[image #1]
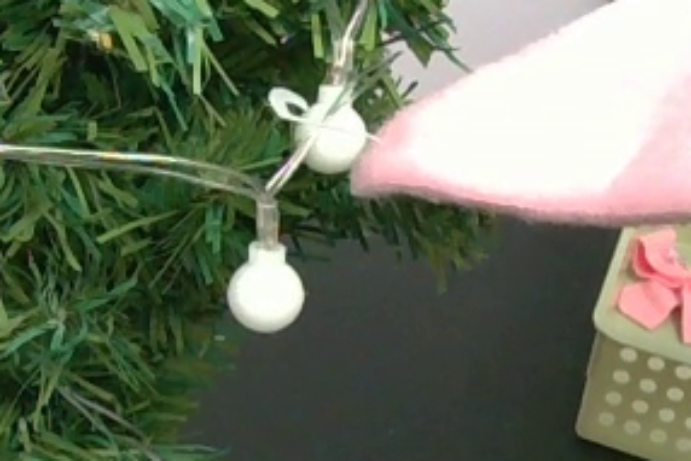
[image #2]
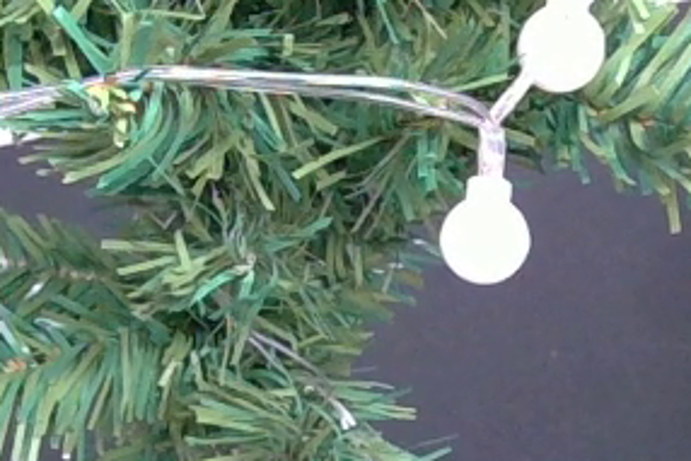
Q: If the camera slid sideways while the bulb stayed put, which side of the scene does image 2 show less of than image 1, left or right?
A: Right
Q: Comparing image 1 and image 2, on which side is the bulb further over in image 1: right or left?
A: Left
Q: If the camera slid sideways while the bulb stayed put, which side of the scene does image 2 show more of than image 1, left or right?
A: Left
